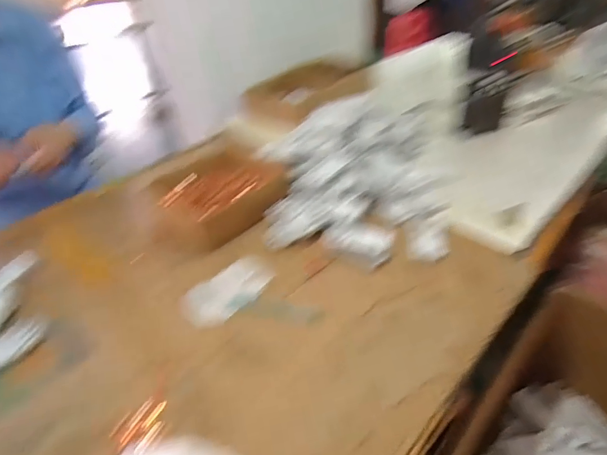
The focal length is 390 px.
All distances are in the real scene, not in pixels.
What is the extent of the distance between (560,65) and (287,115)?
0.834 metres

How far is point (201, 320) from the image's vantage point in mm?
512

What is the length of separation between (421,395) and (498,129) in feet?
2.180

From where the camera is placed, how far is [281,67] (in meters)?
1.288

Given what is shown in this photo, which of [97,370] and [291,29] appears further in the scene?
[291,29]

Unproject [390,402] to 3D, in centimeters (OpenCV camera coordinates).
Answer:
(9.8, 19.8, 44.1)

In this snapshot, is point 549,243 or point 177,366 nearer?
point 177,366

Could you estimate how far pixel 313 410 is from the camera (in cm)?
44.3

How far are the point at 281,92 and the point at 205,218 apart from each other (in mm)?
566

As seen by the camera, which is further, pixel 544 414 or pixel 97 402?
pixel 544 414

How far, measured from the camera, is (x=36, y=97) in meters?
0.918

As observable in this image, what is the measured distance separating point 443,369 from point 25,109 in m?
1.016

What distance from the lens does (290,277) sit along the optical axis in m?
0.562

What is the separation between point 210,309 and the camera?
0.526m

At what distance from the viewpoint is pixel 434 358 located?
46.5 centimetres

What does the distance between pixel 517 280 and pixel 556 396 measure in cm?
33.6

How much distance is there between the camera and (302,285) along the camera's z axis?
0.552 m

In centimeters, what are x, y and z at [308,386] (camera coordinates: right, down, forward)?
(0.6, 18.7, 45.8)

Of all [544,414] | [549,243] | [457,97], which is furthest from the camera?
[457,97]

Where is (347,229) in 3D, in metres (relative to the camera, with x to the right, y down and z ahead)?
(0.070, 0.003, 0.617)

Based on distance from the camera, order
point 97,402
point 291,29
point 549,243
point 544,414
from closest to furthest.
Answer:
1. point 97,402
2. point 549,243
3. point 544,414
4. point 291,29

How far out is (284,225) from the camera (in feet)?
2.064

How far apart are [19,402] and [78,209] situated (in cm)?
36.8
